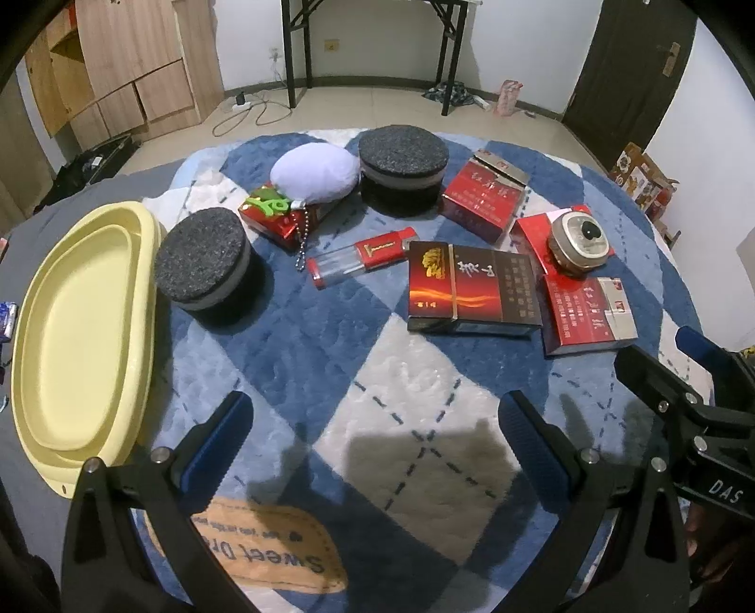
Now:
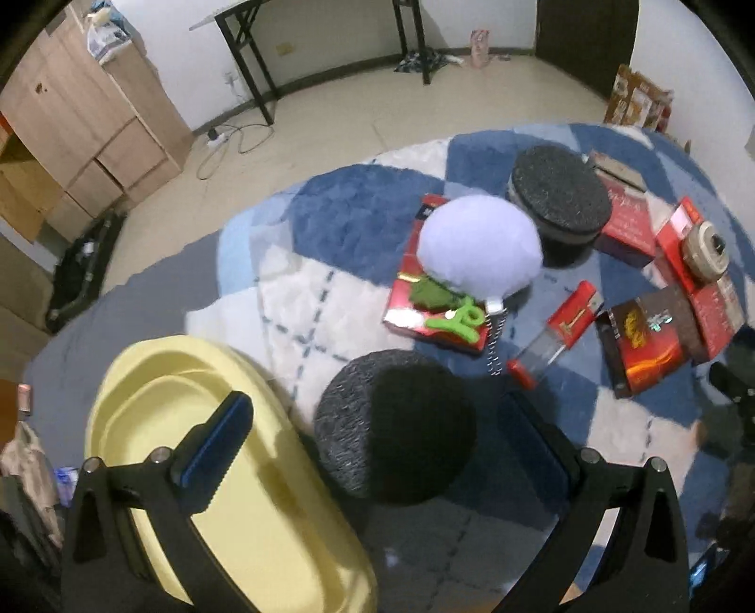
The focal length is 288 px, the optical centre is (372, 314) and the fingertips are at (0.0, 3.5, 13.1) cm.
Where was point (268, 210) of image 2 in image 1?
[221, 148]
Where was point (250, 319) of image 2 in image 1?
[176, 205]
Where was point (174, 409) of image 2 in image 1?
[105, 257]
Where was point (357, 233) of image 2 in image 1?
[262, 170]
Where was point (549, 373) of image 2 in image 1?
[344, 283]
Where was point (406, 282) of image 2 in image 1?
[261, 189]
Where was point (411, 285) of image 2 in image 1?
[261, 190]
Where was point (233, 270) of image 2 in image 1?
[182, 176]
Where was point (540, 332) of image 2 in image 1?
[344, 248]
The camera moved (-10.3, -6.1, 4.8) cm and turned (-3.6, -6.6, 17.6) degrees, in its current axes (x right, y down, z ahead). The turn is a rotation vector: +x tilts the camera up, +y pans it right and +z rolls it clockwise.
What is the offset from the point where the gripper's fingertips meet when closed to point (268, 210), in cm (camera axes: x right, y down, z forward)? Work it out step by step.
Same point in image 1: (221, 148)
Lens distortion: too large to triangulate
Depth ≈ 20.8 cm
Right of the camera ≈ -8.3 cm
Down from the camera ≈ -8.3 cm
Offset = (right, down, depth) − fingertips = (-8.3, -8.3, 20.8) − (0.0, 3.5, 13.1) = (-8.3, -11.8, 7.7) cm
Would the fingertips close on that exact spot? no
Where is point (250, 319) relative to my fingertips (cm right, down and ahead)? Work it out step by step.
Same point in image 1: (176, 205)
Lens distortion: too large to triangulate
Depth ≈ 17.8 cm
Right of the camera ≈ -8.1 cm
Down from the camera ≈ 0.3 cm
Offset = (right, down, depth) − fingertips = (-8.1, 0.3, 17.8) − (0.0, 3.5, 13.1) = (-8.1, -3.2, 4.7) cm
Would the fingertips close on that exact spot? no
